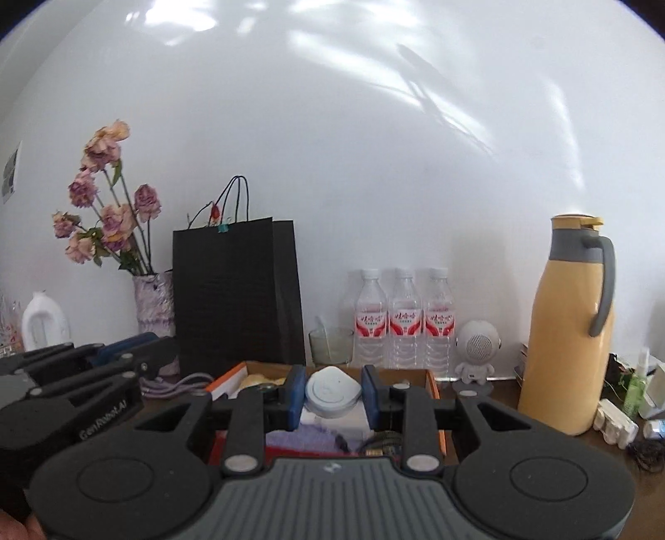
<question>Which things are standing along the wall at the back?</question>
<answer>Flowers in a vase, black bag, water bottles, glass, white round-headed device, jug</answer>
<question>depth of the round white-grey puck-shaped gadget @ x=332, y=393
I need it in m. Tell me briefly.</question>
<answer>0.127 m, roughly.</answer>
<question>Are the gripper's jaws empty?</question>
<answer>No, they are holding a round white object.</answer>
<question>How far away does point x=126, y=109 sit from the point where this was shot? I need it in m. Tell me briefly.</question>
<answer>It's 0.685 m away.</answer>
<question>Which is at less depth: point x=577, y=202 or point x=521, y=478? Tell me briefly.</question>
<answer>Point x=521, y=478 is closer to the camera.</answer>
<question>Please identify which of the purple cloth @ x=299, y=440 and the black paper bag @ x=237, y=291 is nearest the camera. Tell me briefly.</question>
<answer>It looks like the purple cloth is nearer.</answer>
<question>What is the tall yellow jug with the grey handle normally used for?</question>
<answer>Keeping drinks hot</answer>
